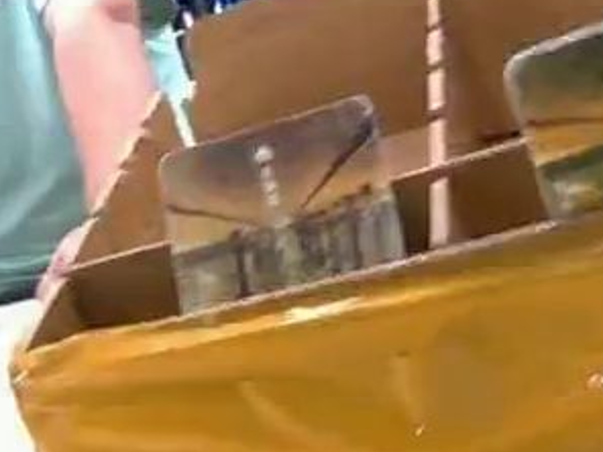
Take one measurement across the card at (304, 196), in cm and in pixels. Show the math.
Physical size ≈ 5.4 cm
Endpoints: (168, 231), (388, 176)
Size in the image = √((388 - 168)² + (231 - 176)²) = 227 px
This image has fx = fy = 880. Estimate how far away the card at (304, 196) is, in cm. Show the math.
Distance = focal length × physical size / size in the image = 880 × 5.4 / 227 = 20.9 cm
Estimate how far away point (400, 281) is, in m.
0.165
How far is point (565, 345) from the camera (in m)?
0.159
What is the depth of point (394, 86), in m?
0.311
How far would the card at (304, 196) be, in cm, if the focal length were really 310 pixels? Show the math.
Distance = focal length × physical size / size in the image = 310 × 5.4 / 227 = 7.4 cm
